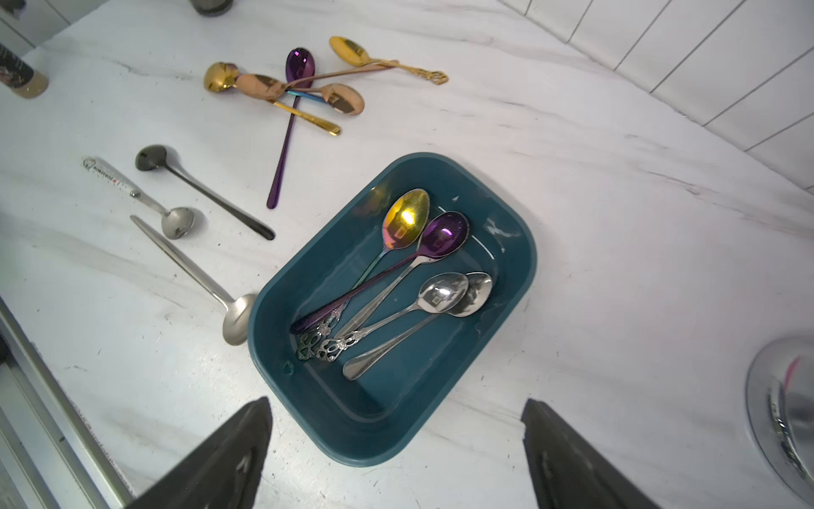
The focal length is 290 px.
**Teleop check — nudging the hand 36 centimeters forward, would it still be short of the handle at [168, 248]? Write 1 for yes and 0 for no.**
0

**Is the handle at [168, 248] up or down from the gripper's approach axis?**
down

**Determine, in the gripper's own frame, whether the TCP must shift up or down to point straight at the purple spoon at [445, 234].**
down

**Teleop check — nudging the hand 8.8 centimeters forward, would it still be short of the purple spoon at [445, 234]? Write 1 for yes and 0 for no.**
1

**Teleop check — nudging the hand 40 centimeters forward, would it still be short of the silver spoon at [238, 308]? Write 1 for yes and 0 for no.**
0

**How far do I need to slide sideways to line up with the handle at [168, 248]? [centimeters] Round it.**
left by 26 centimeters

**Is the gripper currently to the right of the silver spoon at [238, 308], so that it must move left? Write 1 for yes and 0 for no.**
1

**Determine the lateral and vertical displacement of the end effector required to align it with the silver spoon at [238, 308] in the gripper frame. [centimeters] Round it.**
left by 17 centimeters and down by 9 centimeters

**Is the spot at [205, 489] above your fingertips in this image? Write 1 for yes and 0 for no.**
0

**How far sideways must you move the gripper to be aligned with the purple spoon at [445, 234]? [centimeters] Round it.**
right by 5 centimeters

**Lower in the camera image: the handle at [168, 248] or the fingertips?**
the fingertips

